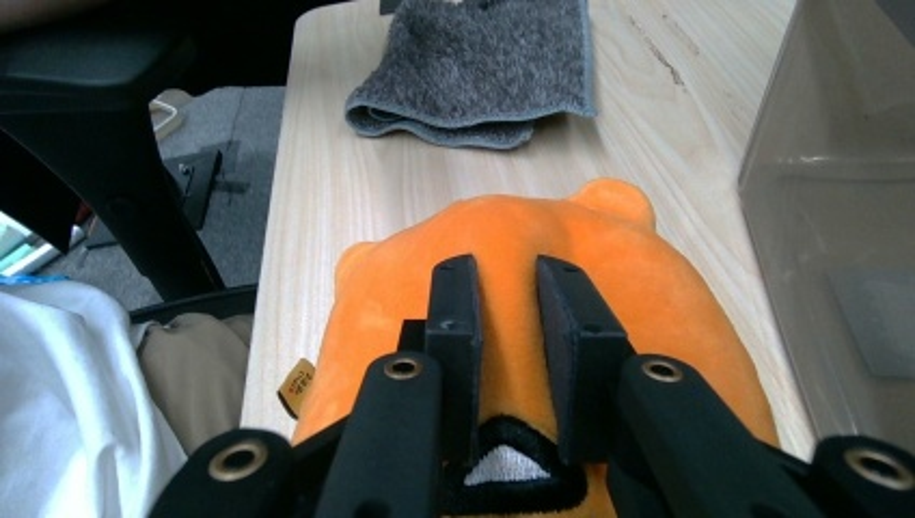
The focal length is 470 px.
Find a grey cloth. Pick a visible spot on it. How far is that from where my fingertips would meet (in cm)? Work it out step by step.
Where the fingertips would meet: at (494, 295), depth ≈ 11.2 cm
Grey cloth: at (484, 70), depth ≈ 28.7 cm
Ahead = object depth − fingertip depth = 28.7 − 11.2 = 17.5 cm
Right of the fingertips ≈ 0.8 cm
Down from the fingertips ≈ -12.5 cm
Straight-line distance = √(ahead² + right² + down²) = √(17.5² + 0.8² + (-12.5)²) = 21.5 cm
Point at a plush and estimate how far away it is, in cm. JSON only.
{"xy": [590, 229], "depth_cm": 12.9}
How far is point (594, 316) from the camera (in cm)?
7.8
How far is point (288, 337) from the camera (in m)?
0.219
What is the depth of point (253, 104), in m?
1.548
